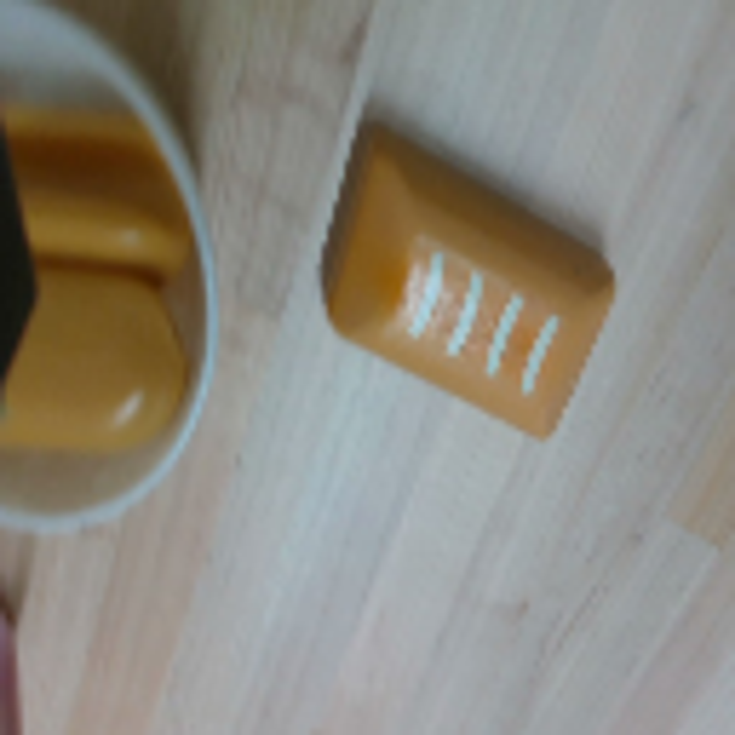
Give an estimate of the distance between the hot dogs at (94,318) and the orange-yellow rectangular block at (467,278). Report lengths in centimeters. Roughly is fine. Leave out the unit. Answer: 11
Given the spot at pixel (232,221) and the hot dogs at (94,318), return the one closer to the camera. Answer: hot dogs at (94,318)
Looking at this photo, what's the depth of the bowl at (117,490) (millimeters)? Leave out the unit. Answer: 219
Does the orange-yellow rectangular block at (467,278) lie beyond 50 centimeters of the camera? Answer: No
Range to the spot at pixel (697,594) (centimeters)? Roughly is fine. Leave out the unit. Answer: 31
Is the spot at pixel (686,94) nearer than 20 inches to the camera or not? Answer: Yes
